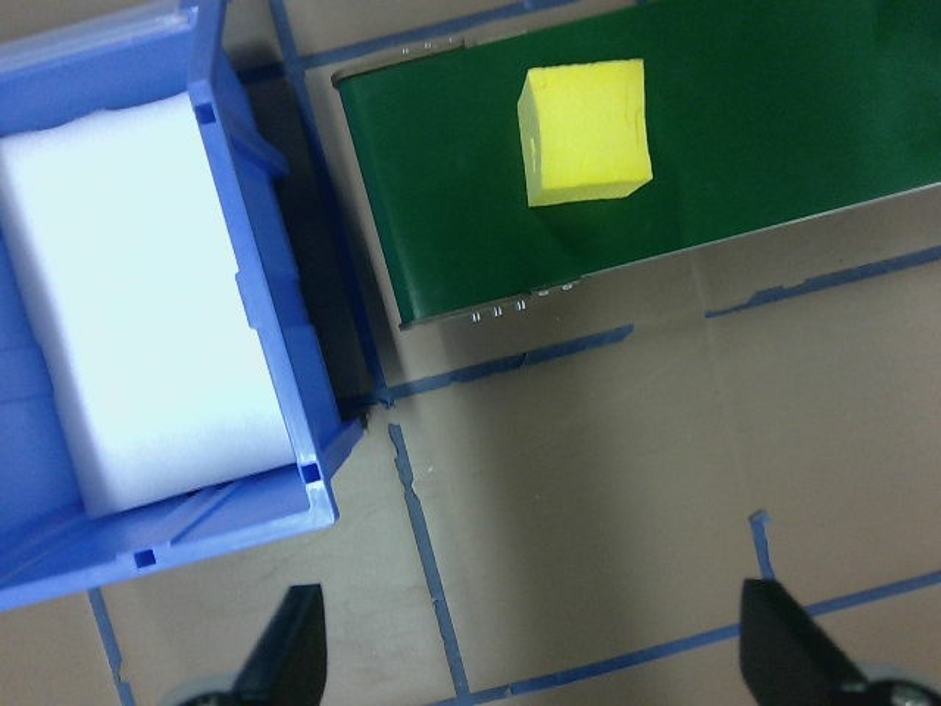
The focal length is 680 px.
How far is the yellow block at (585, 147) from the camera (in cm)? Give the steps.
True size: about 6.8 cm
Opposite edges: (578, 65), (590, 198)
Size in pixels = sqrt((590 - 578)^2 + (198 - 65)^2) = 134 px
Distance from the camera = focal length * true size / size in pixels = 680 * 6.8 / 134 = 34.5 cm
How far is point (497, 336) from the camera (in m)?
0.480
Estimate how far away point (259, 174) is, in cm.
41.5
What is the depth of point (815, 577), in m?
0.494
